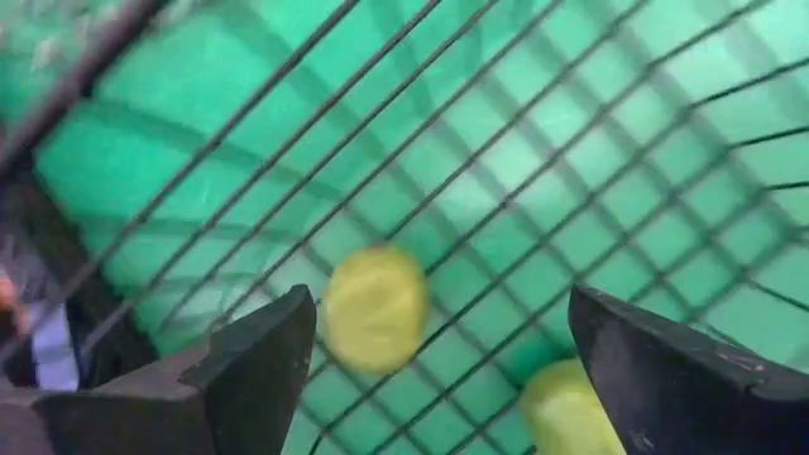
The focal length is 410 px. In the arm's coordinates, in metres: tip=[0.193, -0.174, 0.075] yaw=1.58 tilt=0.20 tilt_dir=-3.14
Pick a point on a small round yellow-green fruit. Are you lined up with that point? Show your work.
Small round yellow-green fruit: pixel (374, 297)
Spot straight below the gripper: (429, 243)
Offset right in the picture ≈ -0.024 m
Offset up in the picture ≈ -0.013 m
Picture right, in the arm's axes = (cos(yaw), sin(yaw)) = (cos(1.58), sin(1.58)) = (-0.009, 1.000)
Picture up, in the arm's axes = (-sin(yaw), cos(yaw)) = (-1.000, -0.009)
Move = offset right × picture right + offset up × picture up = -0.024 × (-0.009, 1.000) + (-0.013) × (-1.000, -0.009) = (0.013, -0.024) m
New position = tip + move = (0.193, -0.174) + (0.013, -0.024) = (0.206, -0.198) m
Length of the move = √(0.013² + (-0.024)²) = 0.027 m
Lined up (within 0.02 m)? 0.027 ≥ 0.02, so no
